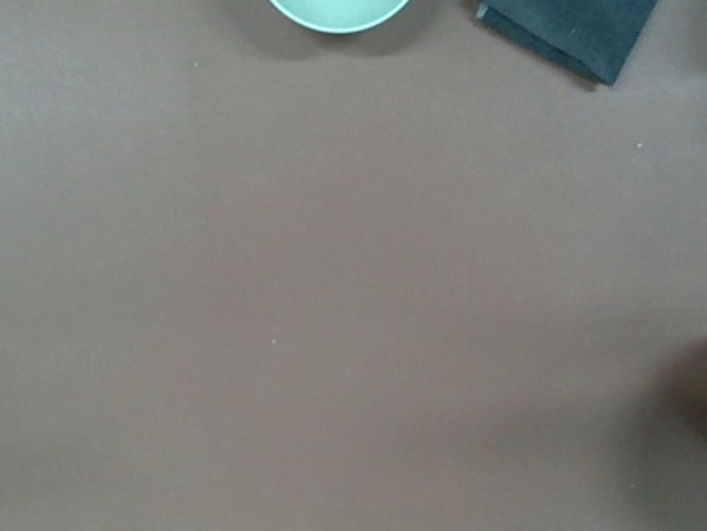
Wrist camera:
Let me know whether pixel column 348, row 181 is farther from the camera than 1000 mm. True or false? false
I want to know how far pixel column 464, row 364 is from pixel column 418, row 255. about 94 mm
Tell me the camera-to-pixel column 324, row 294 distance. about 550 mm
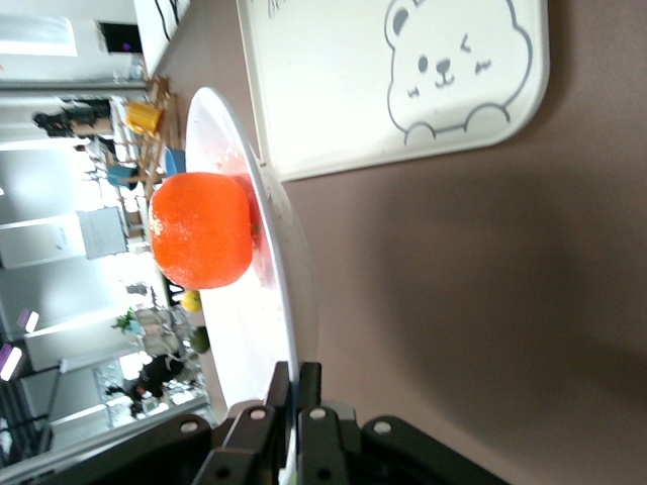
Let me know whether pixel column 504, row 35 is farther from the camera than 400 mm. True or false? false
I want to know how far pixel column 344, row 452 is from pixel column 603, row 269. about 159 mm
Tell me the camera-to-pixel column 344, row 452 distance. about 95 mm
